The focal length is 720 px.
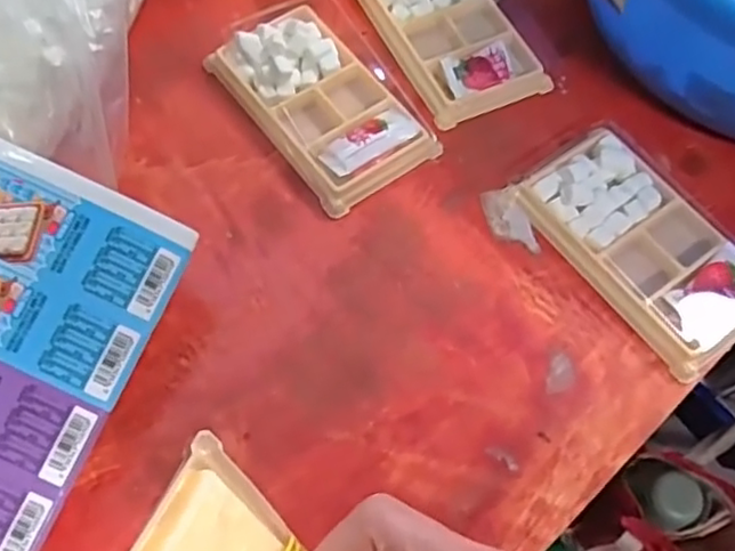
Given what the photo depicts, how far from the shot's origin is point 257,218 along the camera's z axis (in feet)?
1.324

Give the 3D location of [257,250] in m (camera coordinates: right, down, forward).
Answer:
(-0.061, -0.014, 0.395)

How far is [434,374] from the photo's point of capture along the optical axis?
37.2 cm

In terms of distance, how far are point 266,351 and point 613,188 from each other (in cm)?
21.4

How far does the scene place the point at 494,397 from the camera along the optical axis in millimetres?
367

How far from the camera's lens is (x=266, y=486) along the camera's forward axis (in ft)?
1.114

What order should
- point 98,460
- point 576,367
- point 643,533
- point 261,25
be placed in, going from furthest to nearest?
point 643,533 > point 261,25 > point 576,367 > point 98,460

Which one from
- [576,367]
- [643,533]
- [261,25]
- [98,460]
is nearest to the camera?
[98,460]

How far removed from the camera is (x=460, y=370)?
0.374 metres

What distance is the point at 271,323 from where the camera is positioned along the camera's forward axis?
377mm

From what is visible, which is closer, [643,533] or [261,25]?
[261,25]

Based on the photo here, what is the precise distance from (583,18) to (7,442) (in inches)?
16.55

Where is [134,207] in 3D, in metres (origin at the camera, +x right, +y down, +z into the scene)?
(-0.111, -0.032, 0.335)

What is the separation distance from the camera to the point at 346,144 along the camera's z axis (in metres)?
0.414

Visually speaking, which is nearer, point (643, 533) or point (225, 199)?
point (225, 199)

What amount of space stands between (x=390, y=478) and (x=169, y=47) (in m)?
0.299

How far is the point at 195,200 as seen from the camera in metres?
0.405

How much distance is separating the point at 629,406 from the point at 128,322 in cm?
24.9

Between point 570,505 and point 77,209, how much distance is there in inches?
10.69

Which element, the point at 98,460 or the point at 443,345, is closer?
the point at 98,460

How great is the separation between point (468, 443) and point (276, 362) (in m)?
0.104

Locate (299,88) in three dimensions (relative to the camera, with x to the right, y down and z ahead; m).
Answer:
(-0.041, -0.113, 0.434)

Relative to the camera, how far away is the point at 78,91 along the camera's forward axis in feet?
1.134
